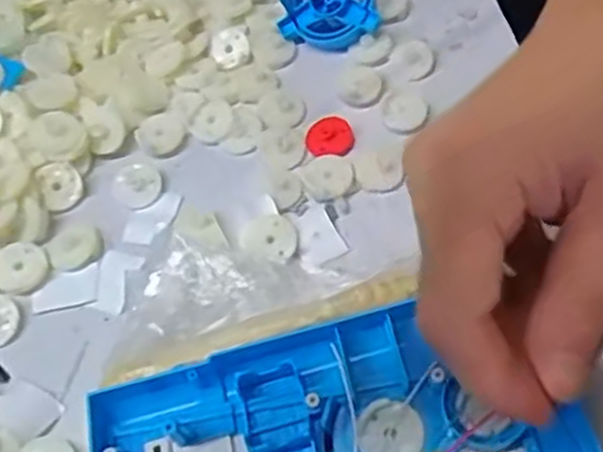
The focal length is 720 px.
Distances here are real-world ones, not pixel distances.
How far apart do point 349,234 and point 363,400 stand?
3.62 inches

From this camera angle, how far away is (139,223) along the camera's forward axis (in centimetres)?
35.2

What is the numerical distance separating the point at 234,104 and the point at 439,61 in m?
0.110

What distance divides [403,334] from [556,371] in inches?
3.06

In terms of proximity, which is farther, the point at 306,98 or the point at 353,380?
the point at 306,98

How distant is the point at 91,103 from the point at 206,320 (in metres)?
0.143

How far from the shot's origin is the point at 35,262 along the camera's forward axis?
345 millimetres

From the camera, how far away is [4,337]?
12.97 inches

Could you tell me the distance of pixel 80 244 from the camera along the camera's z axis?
1.132 feet

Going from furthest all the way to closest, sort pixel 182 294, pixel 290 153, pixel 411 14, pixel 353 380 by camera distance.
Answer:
1. pixel 411 14
2. pixel 290 153
3. pixel 182 294
4. pixel 353 380

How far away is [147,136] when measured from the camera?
0.371m

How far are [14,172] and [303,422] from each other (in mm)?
189

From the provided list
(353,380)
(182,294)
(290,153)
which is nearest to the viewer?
(353,380)

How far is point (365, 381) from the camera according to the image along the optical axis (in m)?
0.264

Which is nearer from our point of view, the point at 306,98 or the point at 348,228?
the point at 348,228

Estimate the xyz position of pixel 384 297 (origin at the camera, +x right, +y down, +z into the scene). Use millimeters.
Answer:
(31, 26, 269)

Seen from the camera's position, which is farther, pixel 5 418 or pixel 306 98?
pixel 306 98

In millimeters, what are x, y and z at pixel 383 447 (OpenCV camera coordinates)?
(29, 75, 251)

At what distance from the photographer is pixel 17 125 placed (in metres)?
0.366

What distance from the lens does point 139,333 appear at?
0.983ft

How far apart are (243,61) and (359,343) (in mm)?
185

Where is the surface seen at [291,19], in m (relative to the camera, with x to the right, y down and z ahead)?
(-0.005, -0.112, 0.391)

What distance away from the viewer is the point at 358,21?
1.246 feet
